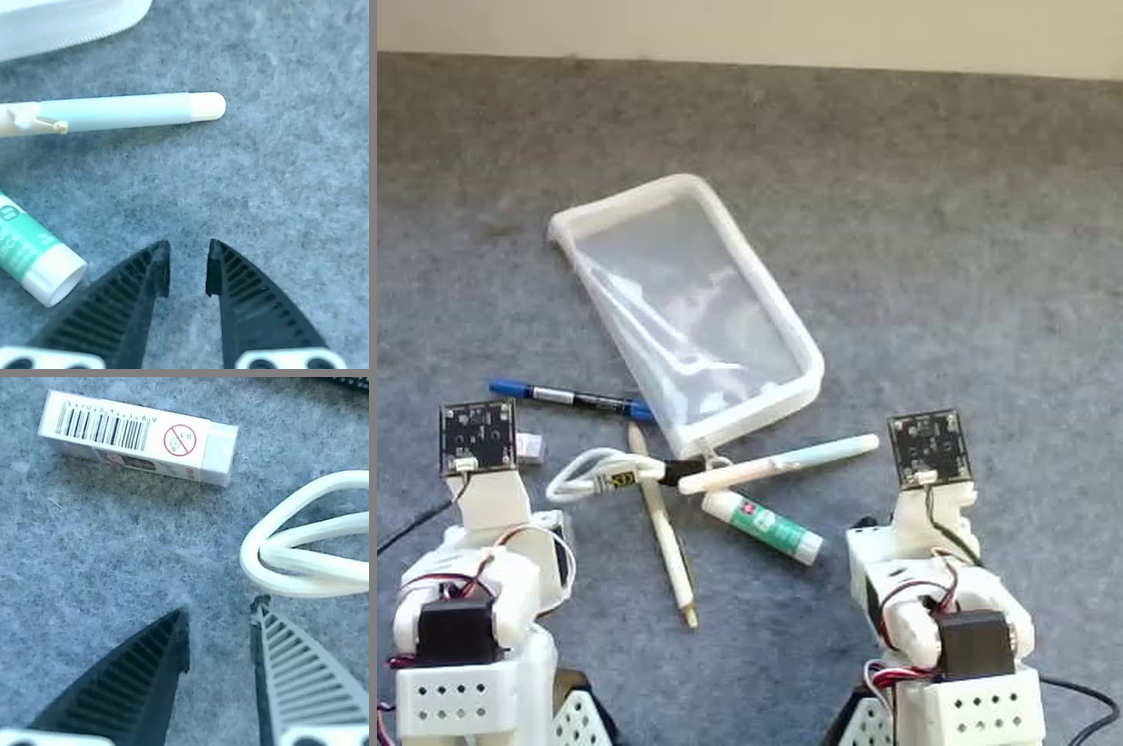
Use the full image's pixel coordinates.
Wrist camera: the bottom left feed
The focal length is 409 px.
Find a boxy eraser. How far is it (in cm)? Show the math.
Position in the image: (137, 438)
Endpoints: (40, 418), (233, 456)
Apparent size = sqrt((233 - 40)^2 + (456 - 418)^2) = 197 px
Real size: about 5.9 cm
Distance from the camera = focal length * real size / apparent size = 409 * 5.9 / 197 = 12.2 cm
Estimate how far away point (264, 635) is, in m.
0.114
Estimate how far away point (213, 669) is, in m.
0.136
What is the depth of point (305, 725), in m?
0.082
